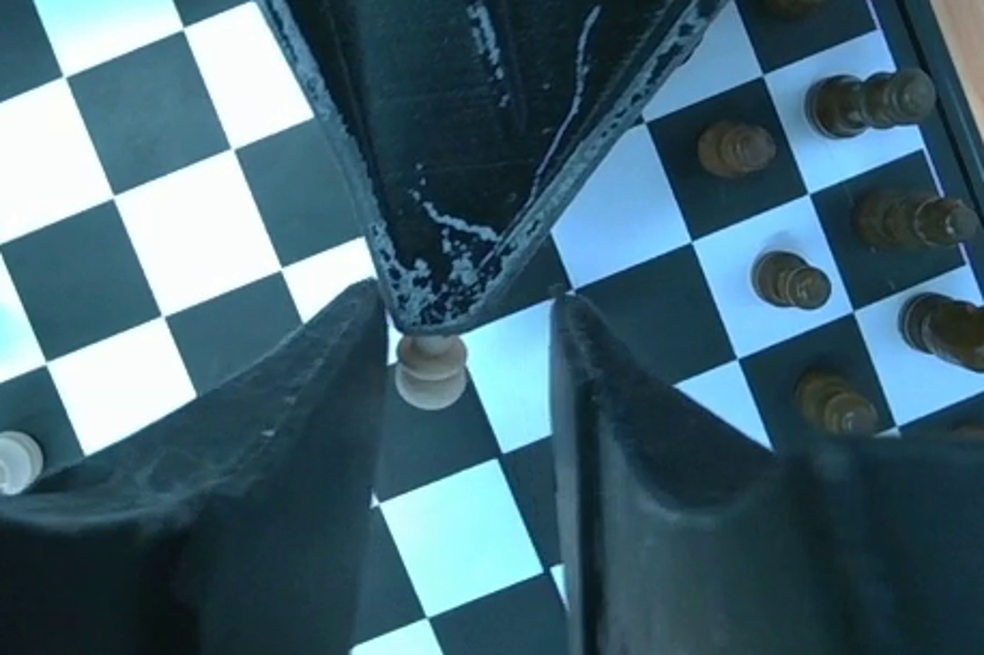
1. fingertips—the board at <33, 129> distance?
Around 6.5 in.
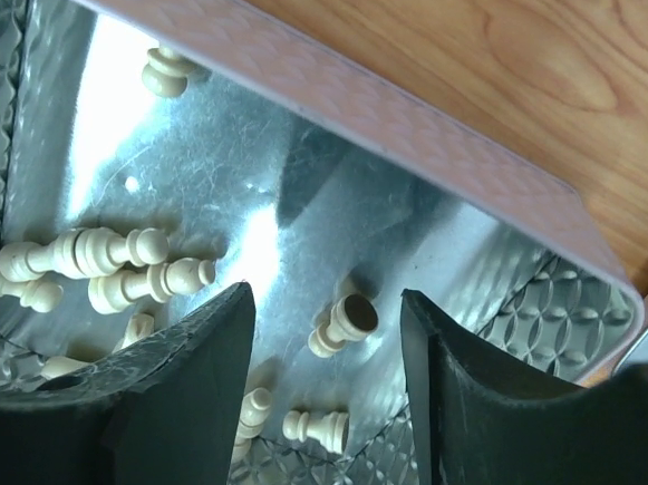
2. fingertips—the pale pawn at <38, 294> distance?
Around 4.1 in.
